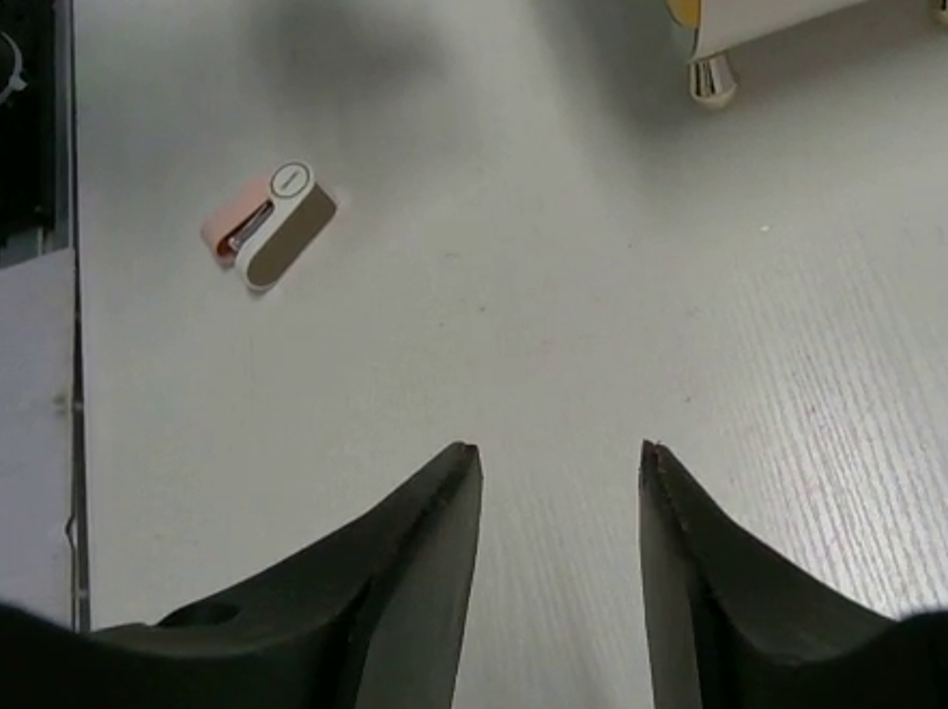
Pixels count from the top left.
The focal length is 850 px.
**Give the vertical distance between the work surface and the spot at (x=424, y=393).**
Roughly 0.0 cm

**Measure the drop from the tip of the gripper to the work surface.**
Roughly 21.3 cm

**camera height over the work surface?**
Roughly 35.6 cm

